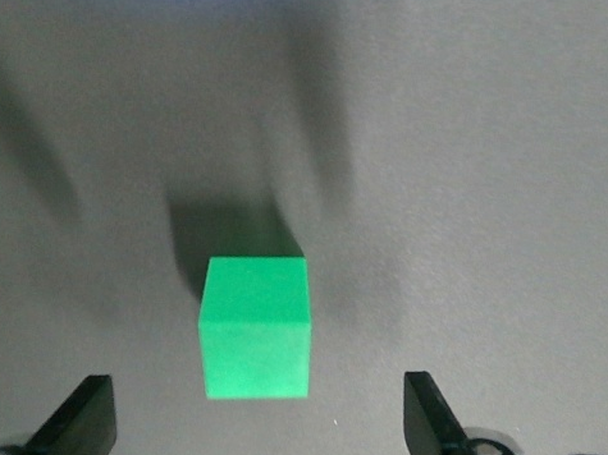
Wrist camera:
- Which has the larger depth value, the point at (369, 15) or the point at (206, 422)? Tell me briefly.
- The more distant is the point at (206, 422).
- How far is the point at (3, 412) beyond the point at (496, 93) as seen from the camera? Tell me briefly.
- by 6.7 centimetres
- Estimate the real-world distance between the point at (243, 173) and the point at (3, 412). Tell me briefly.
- About 16.2 centimetres apart.
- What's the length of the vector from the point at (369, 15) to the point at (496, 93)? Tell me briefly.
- About 4.6 centimetres apart.
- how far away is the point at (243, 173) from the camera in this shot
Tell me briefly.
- 16.0 centimetres or so.
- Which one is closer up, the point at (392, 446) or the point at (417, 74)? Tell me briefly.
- The point at (417, 74) is in front.
